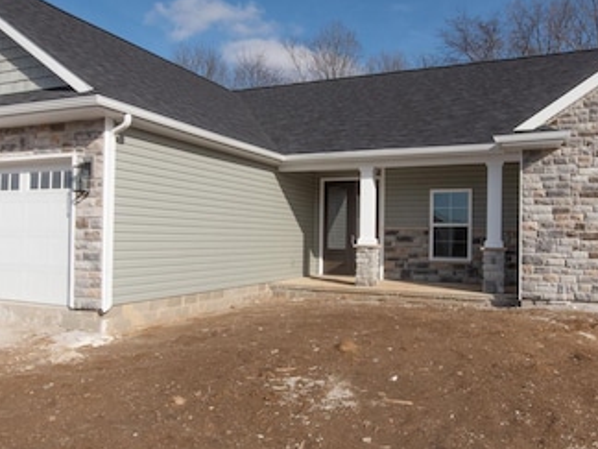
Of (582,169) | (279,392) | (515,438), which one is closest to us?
(515,438)

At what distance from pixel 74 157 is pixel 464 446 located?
6.64 metres

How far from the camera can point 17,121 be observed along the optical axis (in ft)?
28.9

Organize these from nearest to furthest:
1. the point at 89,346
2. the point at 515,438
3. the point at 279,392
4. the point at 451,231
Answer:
the point at 515,438 < the point at 279,392 < the point at 89,346 < the point at 451,231

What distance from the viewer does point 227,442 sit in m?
4.38

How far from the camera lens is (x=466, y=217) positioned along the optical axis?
12.2m

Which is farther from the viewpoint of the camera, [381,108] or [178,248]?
[381,108]

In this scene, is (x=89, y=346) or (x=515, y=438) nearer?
(x=515, y=438)

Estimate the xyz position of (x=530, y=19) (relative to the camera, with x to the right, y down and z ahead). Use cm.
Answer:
(1119, -986, 2742)

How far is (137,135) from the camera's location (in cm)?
872

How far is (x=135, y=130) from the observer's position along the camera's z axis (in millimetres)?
8693

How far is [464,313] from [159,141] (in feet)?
18.3

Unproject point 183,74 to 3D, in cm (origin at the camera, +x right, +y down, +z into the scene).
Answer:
(-259, -338, 1327)

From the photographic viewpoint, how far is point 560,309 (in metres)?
9.17

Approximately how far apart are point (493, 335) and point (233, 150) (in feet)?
18.7

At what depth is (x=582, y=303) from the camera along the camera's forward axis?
9071 millimetres

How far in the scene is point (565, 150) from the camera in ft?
30.4

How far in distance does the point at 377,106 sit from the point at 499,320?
21.6ft

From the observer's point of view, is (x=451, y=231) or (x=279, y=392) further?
(x=451, y=231)

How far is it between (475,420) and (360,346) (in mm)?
2394

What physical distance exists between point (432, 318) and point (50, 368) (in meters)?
5.22

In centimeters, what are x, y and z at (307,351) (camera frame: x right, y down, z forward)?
(11, 149, 677)

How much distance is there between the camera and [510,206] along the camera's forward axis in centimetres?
1142
